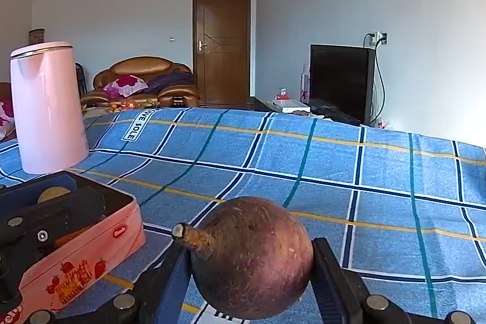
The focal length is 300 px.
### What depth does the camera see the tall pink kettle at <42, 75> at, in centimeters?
Its depth is about 36.5 centimeters.

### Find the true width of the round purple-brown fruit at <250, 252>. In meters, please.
Maybe 0.043 meters.

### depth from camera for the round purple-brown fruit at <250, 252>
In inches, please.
Roughly 3.6 inches.

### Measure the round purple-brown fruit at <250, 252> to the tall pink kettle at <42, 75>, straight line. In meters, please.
About 0.458 meters, straight-line.

